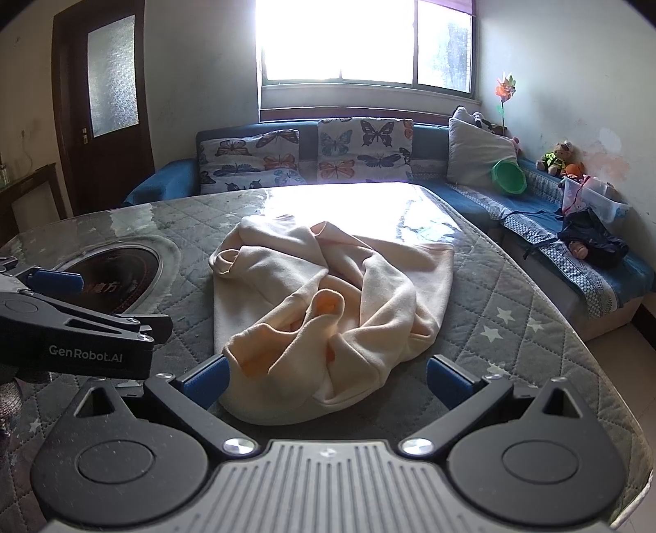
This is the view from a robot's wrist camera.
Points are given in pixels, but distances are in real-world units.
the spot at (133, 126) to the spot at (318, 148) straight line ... 1.5m
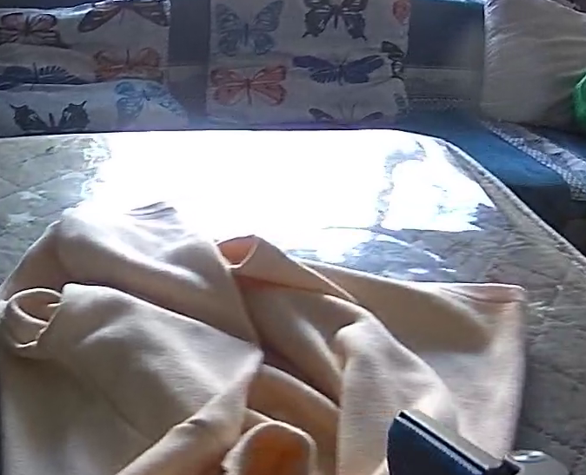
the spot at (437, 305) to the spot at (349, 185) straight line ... 0.2m
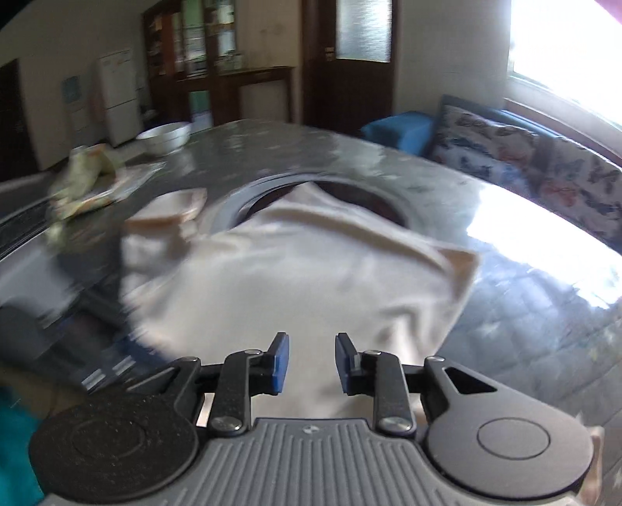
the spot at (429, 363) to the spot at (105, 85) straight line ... 4.4m
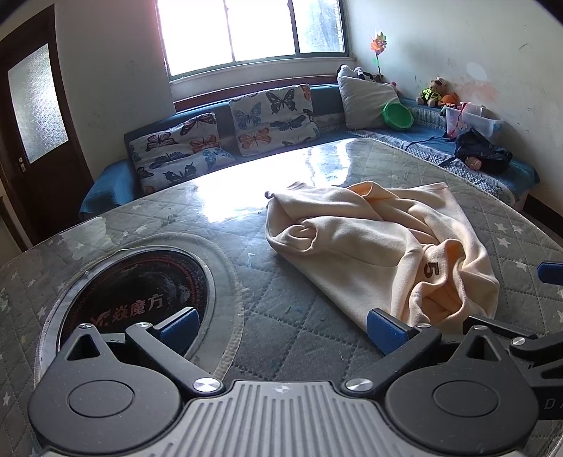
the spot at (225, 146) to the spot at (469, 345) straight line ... 1.8m
